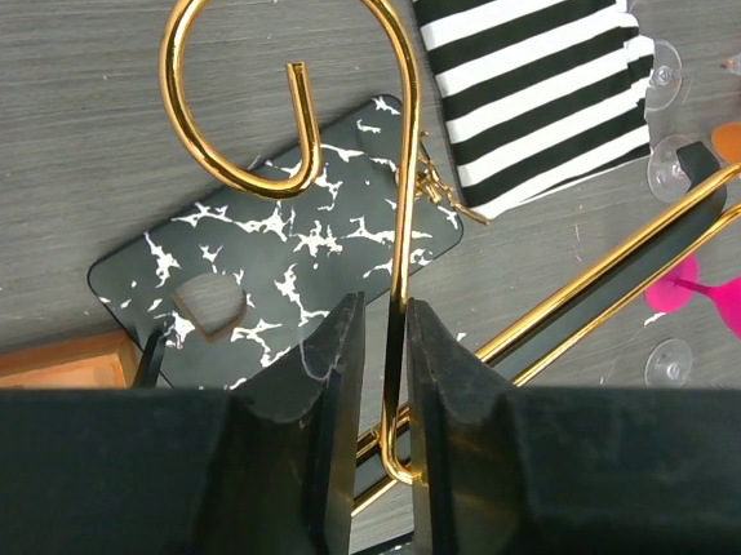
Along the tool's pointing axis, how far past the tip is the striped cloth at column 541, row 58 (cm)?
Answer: Estimated 32.3 cm.
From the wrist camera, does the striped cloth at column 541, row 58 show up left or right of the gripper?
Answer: It's right for the striped cloth at column 541, row 58.
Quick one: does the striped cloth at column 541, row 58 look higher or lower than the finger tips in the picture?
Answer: In the picture, the striped cloth at column 541, row 58 appears higher than the finger tips.
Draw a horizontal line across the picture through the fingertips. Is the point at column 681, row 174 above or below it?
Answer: The point at column 681, row 174 appears above the fingertips in the picture.
